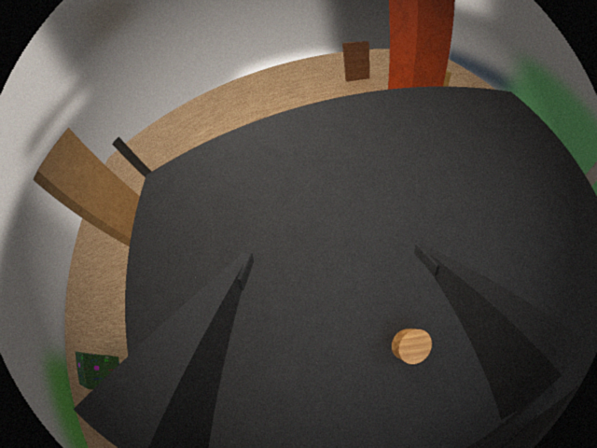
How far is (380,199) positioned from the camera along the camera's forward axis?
1.110ft

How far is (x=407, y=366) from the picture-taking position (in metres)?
0.21

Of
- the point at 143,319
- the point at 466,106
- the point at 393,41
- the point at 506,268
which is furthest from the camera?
the point at 393,41

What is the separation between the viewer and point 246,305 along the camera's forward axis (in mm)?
297

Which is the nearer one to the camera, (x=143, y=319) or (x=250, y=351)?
(x=250, y=351)

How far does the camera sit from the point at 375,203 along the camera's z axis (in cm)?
33.6

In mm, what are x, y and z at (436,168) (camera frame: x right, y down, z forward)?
(289, -116, 345)

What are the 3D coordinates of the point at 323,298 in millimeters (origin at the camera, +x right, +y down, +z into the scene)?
(36, 109, 282)

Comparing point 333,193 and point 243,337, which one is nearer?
point 243,337

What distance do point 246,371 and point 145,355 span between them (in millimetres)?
275

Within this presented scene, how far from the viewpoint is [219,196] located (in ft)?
1.36

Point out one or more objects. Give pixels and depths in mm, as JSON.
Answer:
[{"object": "cylinder", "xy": [411, 345], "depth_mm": 193}]

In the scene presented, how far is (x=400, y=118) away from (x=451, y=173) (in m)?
0.21

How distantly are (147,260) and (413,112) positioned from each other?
786 millimetres

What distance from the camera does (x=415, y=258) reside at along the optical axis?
279mm

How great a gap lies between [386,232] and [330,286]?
0.410 ft

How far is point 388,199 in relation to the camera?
0.34 metres

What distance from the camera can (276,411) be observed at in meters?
0.21
